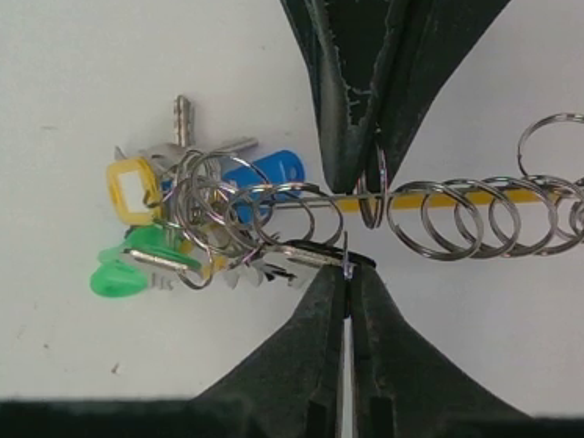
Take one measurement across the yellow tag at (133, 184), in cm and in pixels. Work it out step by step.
Real span ≈ 2.5 cm
Edges: (129, 158), (140, 225)
Span in pixels = √((140 − 129)² + (225 − 158)²) = 68 px
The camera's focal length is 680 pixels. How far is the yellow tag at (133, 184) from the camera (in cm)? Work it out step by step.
Depth = focal length × real span / span in pixels = 680 × 2.5 / 68 = 25.0 cm
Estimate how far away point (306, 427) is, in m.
0.069
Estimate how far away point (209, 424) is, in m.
0.034
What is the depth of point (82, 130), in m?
0.255
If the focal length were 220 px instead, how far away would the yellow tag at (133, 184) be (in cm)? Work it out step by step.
Depth = focal length × real span / span in pixels = 220 × 2.5 / 68 = 8.1 cm
